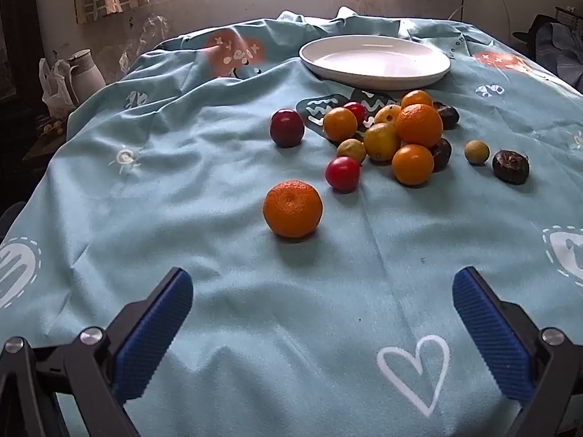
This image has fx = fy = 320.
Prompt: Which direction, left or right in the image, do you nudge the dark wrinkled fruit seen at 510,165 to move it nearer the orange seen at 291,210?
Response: Left.

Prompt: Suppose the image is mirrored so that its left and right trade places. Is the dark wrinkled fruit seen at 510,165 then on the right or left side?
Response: Left.

